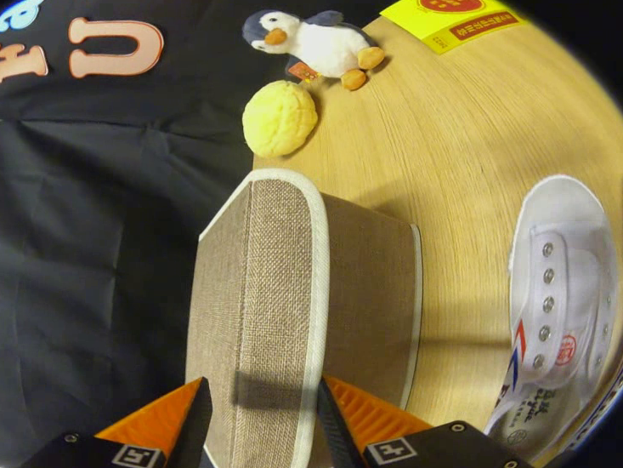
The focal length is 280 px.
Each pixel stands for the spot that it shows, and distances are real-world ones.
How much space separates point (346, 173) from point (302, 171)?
0.409 feet

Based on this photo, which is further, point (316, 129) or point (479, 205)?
point (316, 129)

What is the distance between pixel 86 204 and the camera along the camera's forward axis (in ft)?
2.45

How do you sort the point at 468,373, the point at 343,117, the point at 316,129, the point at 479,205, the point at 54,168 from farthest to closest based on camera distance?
the point at 54,168 → the point at 316,129 → the point at 343,117 → the point at 479,205 → the point at 468,373

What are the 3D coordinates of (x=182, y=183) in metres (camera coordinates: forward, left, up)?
(0.913, 0.452, 0.221)

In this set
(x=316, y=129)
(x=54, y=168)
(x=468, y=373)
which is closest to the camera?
(x=468, y=373)

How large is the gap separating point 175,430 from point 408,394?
0.24m

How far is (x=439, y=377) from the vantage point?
0.22 metres

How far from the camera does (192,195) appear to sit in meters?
0.93

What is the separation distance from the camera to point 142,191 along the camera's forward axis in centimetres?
87.3

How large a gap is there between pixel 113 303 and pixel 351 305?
86.7cm

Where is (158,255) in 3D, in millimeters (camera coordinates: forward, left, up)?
(842, 514, -75)

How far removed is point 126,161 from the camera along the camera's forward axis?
83.9 centimetres

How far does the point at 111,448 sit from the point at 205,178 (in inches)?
38.49

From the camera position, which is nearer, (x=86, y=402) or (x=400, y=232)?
(x=400, y=232)

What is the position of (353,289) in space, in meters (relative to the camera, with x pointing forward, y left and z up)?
(0.189, -0.030, -0.043)

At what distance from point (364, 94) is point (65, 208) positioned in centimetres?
99.7

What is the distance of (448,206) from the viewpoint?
261 millimetres

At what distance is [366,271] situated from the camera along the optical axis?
203 millimetres

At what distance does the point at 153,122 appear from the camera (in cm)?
84.7

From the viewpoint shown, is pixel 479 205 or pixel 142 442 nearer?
pixel 142 442

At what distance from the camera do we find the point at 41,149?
2.209 ft

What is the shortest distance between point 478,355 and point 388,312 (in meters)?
0.10
